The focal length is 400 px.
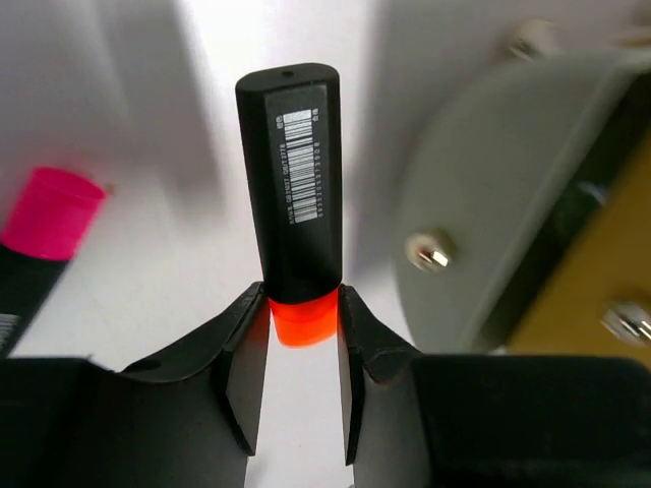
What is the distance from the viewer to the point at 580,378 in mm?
33

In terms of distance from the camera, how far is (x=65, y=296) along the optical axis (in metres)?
0.190

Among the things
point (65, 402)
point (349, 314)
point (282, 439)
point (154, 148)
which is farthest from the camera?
point (282, 439)

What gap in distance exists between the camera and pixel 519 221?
167mm

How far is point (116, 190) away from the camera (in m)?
0.169

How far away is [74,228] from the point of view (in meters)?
0.155

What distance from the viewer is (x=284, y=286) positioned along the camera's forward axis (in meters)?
0.129

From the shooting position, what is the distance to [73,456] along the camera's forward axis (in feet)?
0.115

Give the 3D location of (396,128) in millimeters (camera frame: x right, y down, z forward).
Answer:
(44, -67, 225)

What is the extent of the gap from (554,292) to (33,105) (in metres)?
0.261

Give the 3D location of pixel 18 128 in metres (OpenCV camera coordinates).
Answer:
(-0.104, -0.041, 0.137)

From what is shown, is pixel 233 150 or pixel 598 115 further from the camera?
pixel 233 150

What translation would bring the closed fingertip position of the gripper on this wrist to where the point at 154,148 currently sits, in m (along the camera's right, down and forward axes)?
(-0.063, -0.058, 0.016)

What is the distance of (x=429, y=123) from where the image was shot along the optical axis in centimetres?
23.5

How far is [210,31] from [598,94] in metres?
0.137

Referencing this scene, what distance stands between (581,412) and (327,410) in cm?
46.0

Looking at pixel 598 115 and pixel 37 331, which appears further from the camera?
pixel 37 331

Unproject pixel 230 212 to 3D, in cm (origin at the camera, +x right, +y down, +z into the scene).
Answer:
(-4.5, -1.8, 20.6)

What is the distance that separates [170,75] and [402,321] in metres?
0.320

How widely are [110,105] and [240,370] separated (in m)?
0.116

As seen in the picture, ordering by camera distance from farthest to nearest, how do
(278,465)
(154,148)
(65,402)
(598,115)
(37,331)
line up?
1. (278,465)
2. (37,331)
3. (154,148)
4. (598,115)
5. (65,402)

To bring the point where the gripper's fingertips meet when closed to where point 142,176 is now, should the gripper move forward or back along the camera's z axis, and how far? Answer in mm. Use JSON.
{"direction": "forward", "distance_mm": 21}

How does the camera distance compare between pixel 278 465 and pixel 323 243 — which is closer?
pixel 323 243

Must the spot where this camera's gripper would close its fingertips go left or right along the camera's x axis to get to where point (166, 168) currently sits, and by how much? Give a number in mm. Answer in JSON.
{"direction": "left", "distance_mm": 61}

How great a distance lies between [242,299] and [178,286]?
0.111 m

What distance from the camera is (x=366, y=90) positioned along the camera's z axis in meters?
0.198

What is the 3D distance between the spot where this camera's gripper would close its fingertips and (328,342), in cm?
21.1
